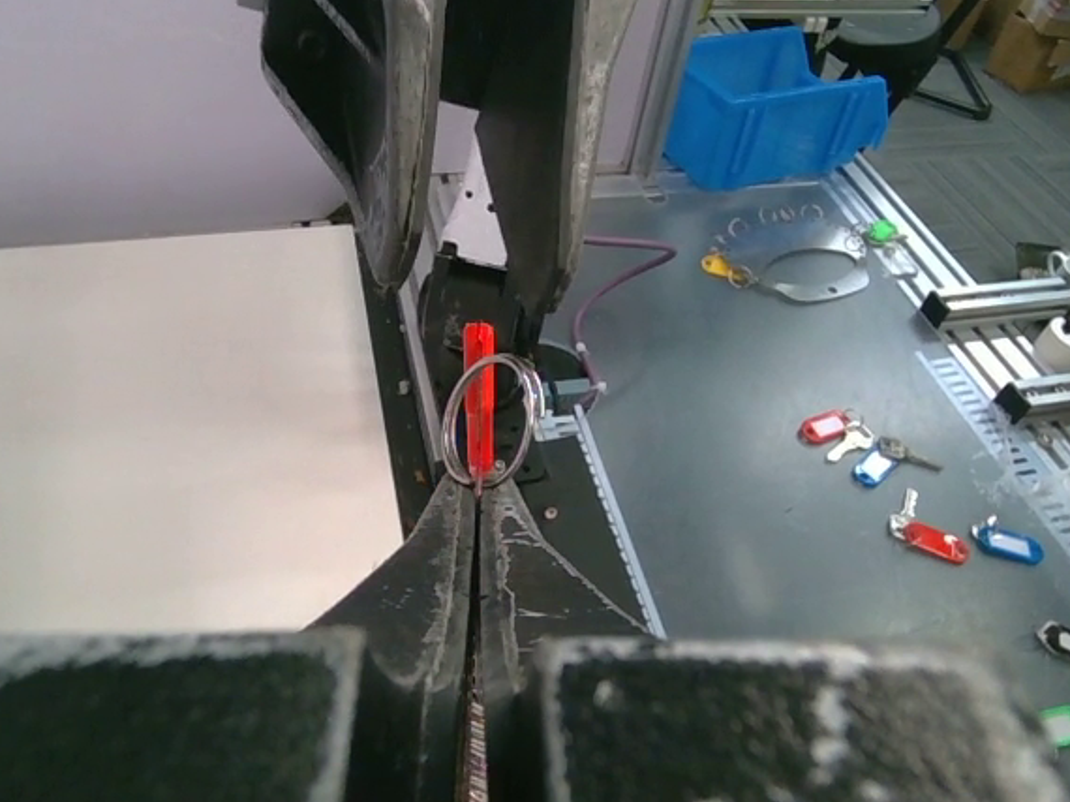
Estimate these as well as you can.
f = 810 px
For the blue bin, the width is 24 cm.
